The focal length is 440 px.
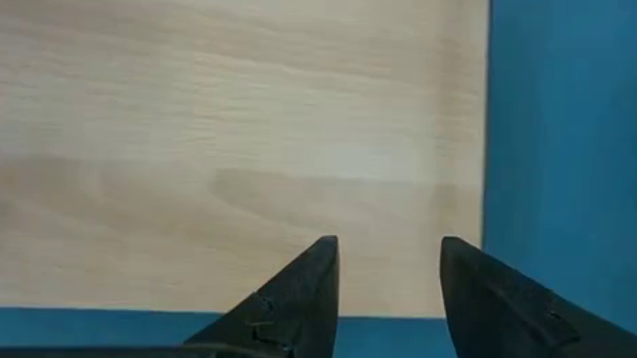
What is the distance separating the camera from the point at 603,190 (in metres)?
0.299

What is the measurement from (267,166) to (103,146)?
0.263 ft

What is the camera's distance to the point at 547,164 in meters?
0.296

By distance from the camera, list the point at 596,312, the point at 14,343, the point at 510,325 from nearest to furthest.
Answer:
the point at 510,325 < the point at 14,343 < the point at 596,312

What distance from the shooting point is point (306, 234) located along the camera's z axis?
23.2 centimetres

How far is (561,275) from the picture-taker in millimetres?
292

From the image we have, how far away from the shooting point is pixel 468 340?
0.086 m

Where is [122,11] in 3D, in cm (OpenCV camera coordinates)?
(-9.9, -8.5, 23.0)

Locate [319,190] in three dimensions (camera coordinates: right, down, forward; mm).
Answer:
(1, 6, 234)

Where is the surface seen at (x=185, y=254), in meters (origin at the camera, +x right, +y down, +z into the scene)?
(-0.066, 0.038, 0.225)

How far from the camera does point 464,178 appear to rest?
242 mm

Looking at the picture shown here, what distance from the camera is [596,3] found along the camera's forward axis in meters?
0.308

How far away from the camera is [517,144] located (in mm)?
295

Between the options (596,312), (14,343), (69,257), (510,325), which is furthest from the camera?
(596,312)

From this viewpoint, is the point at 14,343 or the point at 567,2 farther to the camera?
the point at 567,2

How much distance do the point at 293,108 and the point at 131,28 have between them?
9.0 cm

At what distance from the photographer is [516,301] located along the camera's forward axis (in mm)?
69

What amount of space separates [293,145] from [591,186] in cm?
21.7

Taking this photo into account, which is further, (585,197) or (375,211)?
(585,197)

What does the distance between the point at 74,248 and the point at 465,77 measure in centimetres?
22.2

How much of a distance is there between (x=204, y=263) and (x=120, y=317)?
79mm

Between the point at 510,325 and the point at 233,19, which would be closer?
the point at 510,325

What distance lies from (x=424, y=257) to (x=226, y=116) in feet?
0.422
